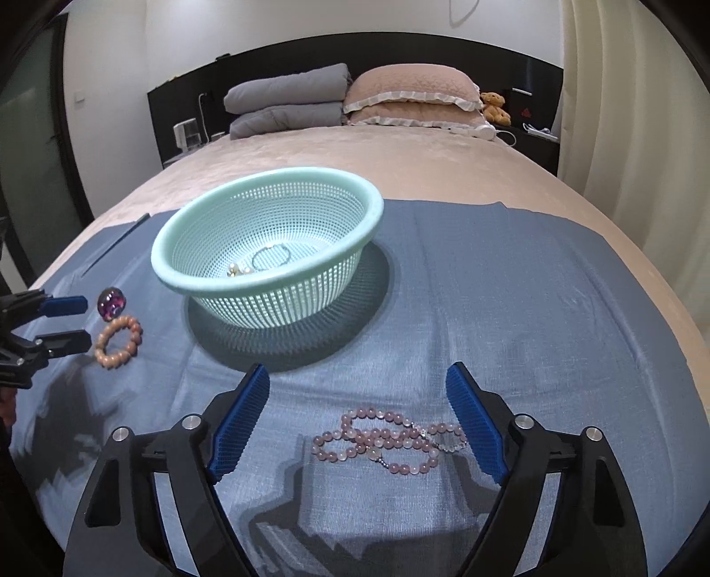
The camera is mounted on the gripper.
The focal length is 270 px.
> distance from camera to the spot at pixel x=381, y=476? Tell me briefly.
The spot at pixel x=381, y=476 lies at roughly 12.8 cm from the camera.
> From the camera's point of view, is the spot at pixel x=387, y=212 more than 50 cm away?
nope
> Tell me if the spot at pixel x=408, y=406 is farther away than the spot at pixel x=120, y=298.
nope
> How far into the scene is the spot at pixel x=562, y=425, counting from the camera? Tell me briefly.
From the lens, the spot at pixel x=562, y=425 is about 12.9 cm away.
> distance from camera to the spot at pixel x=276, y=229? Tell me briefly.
The spot at pixel x=276, y=229 lies at roughly 29.6 cm from the camera.
